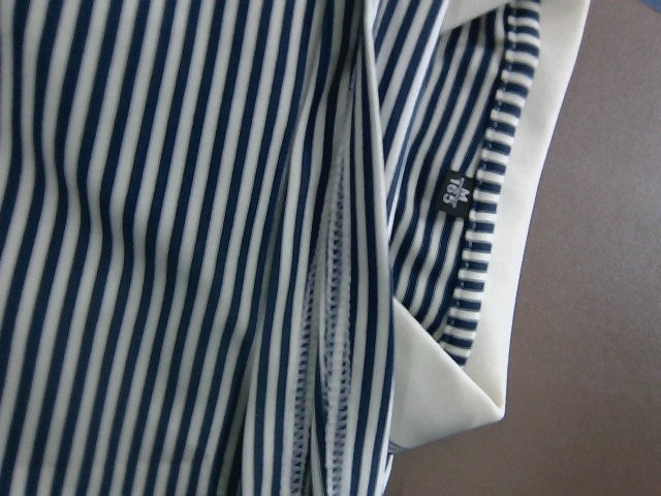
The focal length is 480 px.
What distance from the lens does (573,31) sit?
0.529 ft

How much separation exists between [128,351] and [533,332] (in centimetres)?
14.4

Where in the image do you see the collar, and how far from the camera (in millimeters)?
[455,398], 158 millimeters

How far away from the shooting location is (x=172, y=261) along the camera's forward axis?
133mm

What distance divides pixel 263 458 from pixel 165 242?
7.1 centimetres

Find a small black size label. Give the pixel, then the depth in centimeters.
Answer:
(458, 191), 15.6 centimeters

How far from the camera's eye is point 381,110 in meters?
0.14

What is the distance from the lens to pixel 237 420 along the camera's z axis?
146 mm

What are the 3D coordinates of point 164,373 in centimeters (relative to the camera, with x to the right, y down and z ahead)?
(-4.8, 3.7, 13.8)

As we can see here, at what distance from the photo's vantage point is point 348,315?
0.14 meters

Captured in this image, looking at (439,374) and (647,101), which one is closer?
(439,374)

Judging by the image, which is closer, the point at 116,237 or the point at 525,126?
the point at 116,237

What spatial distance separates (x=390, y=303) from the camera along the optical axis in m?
0.14

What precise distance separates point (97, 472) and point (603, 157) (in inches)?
8.09

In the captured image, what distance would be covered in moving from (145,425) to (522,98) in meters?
0.15

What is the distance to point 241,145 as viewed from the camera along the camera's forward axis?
13.5 centimetres

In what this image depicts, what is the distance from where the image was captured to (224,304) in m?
0.14

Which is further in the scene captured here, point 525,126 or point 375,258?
point 525,126

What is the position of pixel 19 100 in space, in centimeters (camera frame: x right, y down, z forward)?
(-7.8, -3.6, 11.8)
